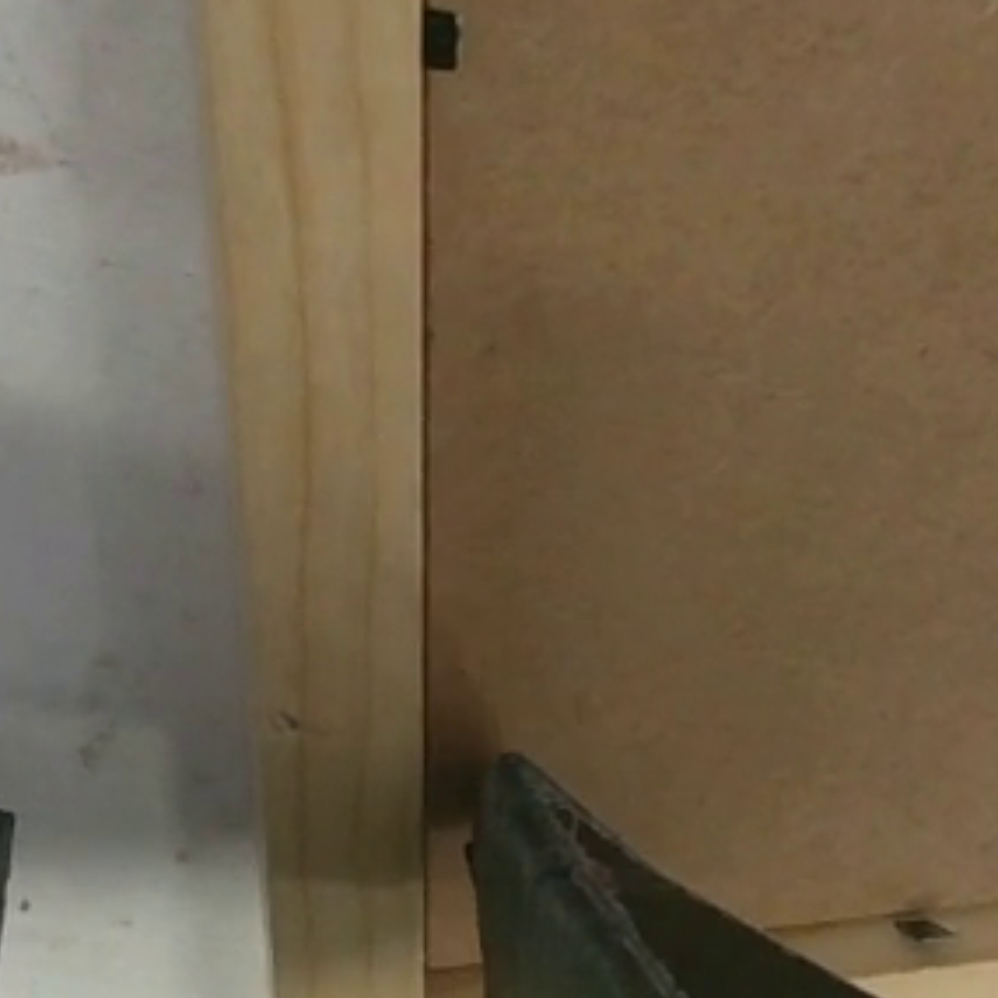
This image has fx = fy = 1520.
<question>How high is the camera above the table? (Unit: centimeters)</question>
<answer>Approximately 12.2 centimetres.</answer>
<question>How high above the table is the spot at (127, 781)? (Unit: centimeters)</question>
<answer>Approximately 0.0 centimetres.</answer>
